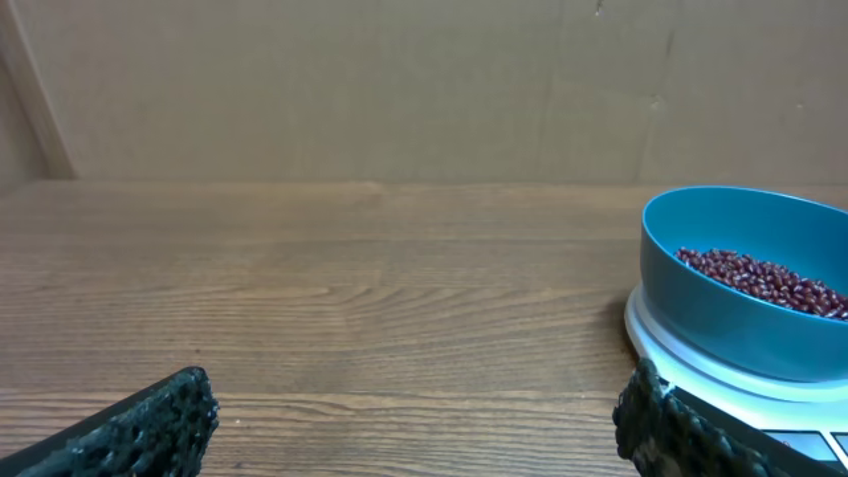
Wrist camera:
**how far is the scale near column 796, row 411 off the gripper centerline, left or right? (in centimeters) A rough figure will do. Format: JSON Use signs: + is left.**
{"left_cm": -23}

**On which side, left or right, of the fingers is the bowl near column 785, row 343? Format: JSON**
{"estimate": "right"}

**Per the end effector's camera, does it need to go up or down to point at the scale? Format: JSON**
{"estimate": "down"}

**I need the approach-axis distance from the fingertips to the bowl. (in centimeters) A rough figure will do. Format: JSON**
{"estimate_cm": 11}

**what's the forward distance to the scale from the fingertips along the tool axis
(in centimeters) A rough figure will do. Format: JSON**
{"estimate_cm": 12}

